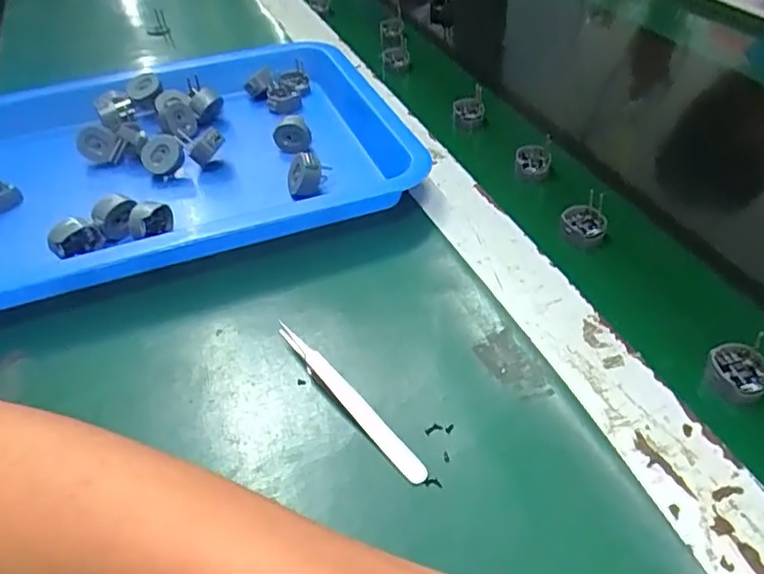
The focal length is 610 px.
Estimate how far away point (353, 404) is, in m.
0.288
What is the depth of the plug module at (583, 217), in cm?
39.9
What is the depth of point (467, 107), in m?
0.502
